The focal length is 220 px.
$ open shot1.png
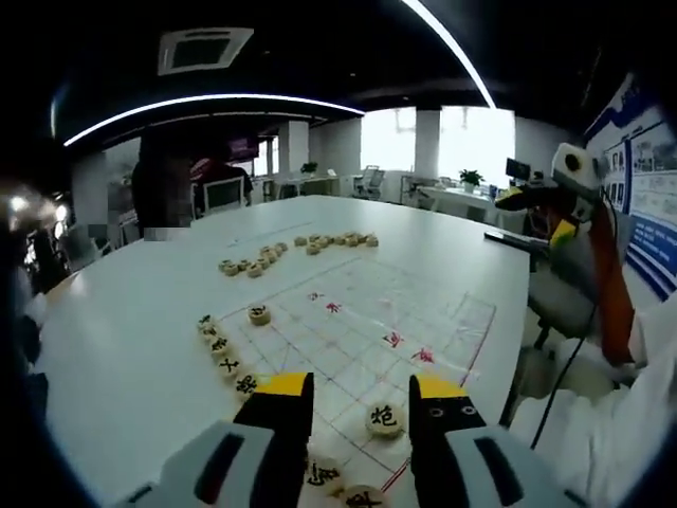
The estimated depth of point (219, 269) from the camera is 361 millimetres.
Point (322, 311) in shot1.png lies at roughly 260 millimetres from the camera.
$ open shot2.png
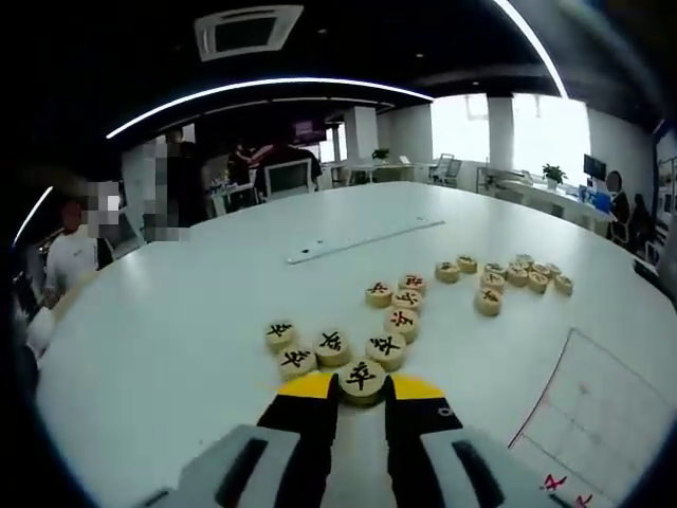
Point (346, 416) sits 104 millimetres from the camera.
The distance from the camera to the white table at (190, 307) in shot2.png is 204 millimetres.
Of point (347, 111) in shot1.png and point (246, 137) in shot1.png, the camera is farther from point (347, 111) in shot1.png.
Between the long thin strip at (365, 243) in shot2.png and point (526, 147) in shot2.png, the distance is 4816 millimetres.
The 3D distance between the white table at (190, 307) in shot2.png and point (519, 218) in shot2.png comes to 660 millimetres.
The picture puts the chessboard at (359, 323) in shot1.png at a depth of 241 millimetres.
